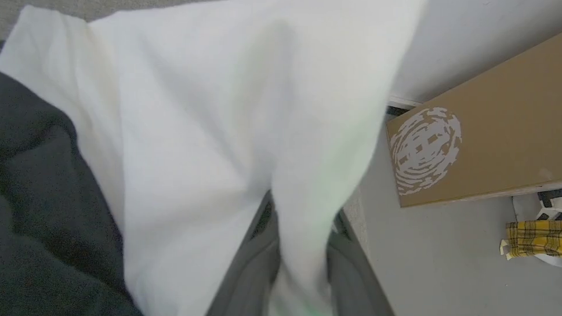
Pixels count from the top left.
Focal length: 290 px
Prompt: Tell me how far into the scene the brown board at [540, 115] sits, measured from the camera.
Response: 17.6 inches

Prompt: How far from the camera would you say point [416, 106] is?
Response: 28.2 inches

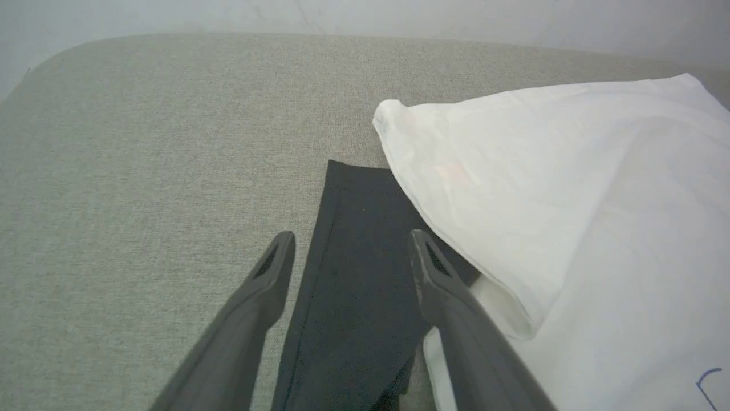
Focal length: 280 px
Prompt: Tell me how far into the scene the black sleeve at [354, 296] sits, measured from the camera.
Response: 6.2 inches

Prompt: How far from the camera would you say point [133, 73] is?
Response: 10.6 inches

